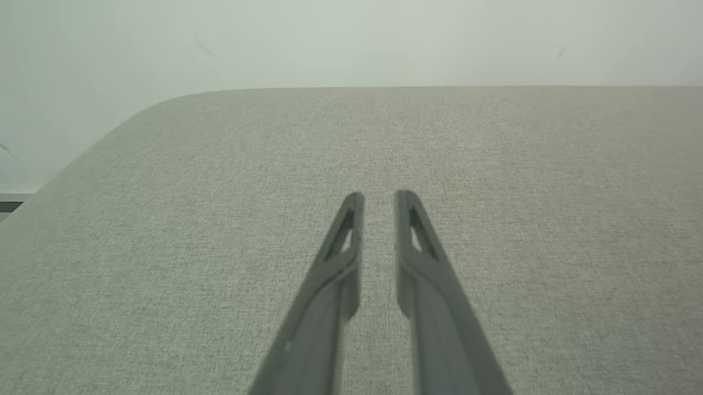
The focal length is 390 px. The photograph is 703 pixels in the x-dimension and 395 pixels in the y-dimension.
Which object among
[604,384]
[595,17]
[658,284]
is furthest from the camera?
[595,17]

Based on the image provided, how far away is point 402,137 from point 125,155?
269 millimetres

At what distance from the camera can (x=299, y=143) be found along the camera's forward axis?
354 mm

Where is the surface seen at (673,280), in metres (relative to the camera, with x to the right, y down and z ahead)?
(0.185, 0.048, 0.207)

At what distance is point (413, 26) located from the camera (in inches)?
23.68

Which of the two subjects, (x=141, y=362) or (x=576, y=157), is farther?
(x=576, y=157)

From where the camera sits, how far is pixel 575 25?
577 mm

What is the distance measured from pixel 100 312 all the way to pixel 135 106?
1.941ft

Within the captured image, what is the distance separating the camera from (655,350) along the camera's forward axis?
0.181 m

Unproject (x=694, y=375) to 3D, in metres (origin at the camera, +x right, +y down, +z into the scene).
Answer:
(0.165, 0.086, 0.170)

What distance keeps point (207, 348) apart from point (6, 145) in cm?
86.4

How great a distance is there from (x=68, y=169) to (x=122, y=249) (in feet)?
0.597

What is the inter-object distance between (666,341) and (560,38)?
0.551 metres

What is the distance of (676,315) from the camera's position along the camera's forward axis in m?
0.192

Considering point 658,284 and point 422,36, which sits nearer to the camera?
point 658,284

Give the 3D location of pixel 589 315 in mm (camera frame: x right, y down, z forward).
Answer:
(127, 64, 197)

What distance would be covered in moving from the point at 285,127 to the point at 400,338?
0.829 ft

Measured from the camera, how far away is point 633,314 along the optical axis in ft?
0.640

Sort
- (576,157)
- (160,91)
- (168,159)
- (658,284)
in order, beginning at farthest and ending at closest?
1. (160,91)
2. (168,159)
3. (576,157)
4. (658,284)

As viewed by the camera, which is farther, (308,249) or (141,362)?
(308,249)

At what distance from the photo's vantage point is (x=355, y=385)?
186 millimetres

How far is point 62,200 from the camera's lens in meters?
0.331

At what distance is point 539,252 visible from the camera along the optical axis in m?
0.229
